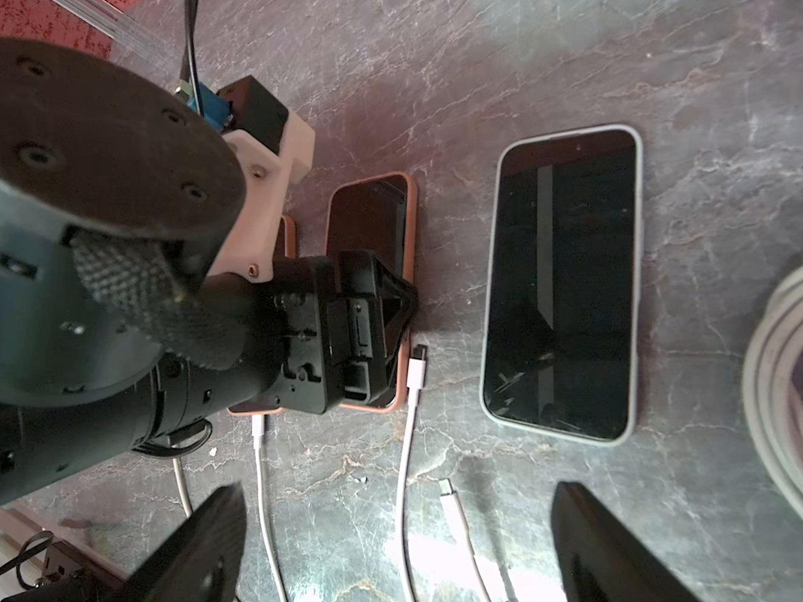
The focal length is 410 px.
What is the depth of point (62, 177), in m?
0.081
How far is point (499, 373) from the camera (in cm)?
22.0
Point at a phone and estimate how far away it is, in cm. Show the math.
Position in the image: (558, 372)
Edges: (556, 435), (567, 131)
Apparent size = √((567 - 556)² + (435 - 131)²) = 304 px
Physical size ≈ 15.1 cm
Distance = focal length · physical size / apparent size = 410 · 15.1 / 304 = 20.4 cm
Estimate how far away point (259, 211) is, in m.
0.199
